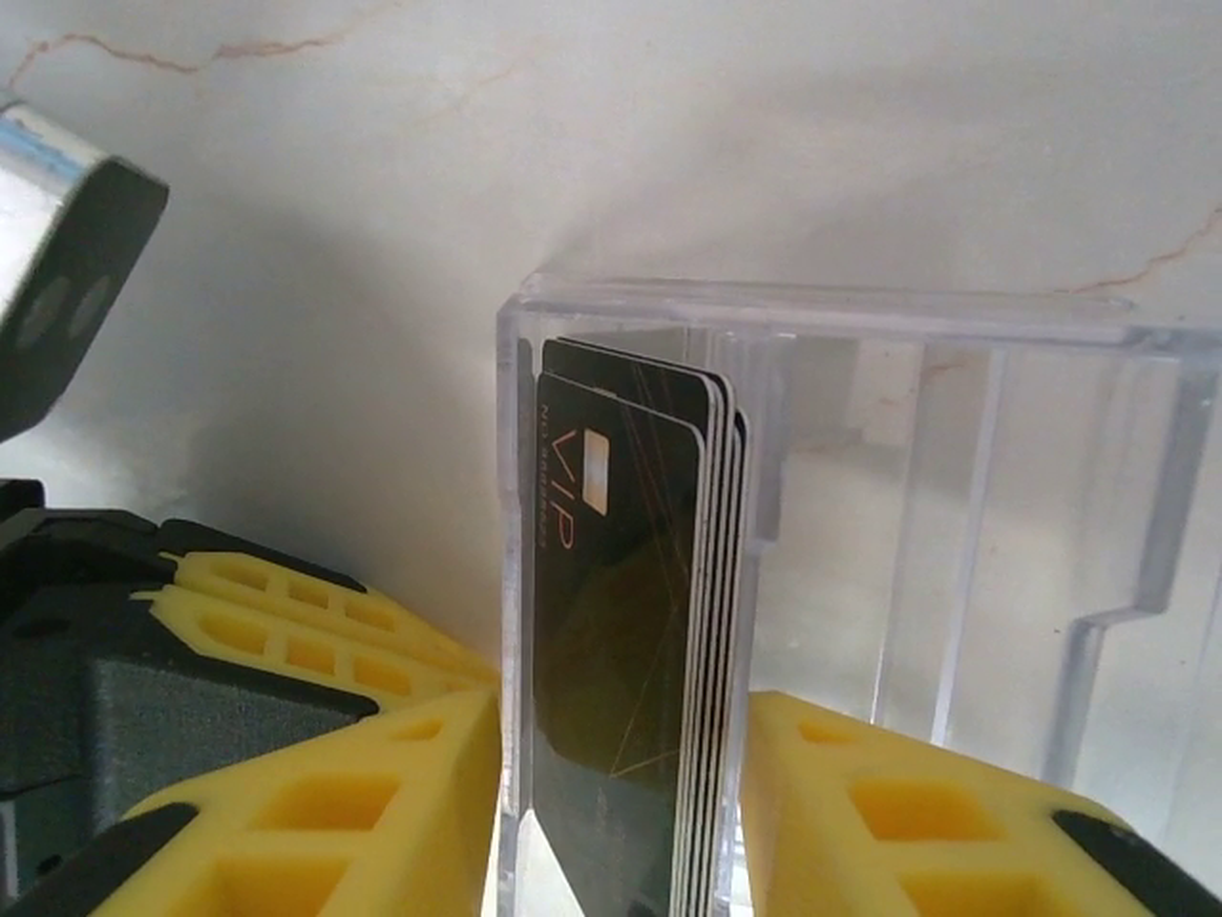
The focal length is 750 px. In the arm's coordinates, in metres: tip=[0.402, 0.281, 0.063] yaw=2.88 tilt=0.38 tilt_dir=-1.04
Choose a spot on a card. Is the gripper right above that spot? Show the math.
Card: at (621, 469)
Going straight down, the gripper lands at: (619, 724)
Gap right in the image ≈ 0.000 m
Gap up in the image ≈ 0.032 m
Image right, in the arm's axes = (cos(yaw), sin(yaw)) = (cos(2.88), sin(2.88)) = (-0.966, 0.259)
Image up, in the arm's axes = (-sin(yaw), cos(yaw)) = (-0.259, -0.966)
Move = gap right · image right + gap up · image up = 0.000 · (-0.966, 0.259) + 0.032 · (-0.259, -0.966) = (-0.008, -0.031) m
Goal = tip + move = (0.402, 0.281) + (-0.008, -0.031) = (0.394, 0.250) m
Distance to move = √((-0.008)² + (-0.031)²) = 0.032 m
Lined up (within 0.02 m)? 0.032 ≥ 0.02, so no
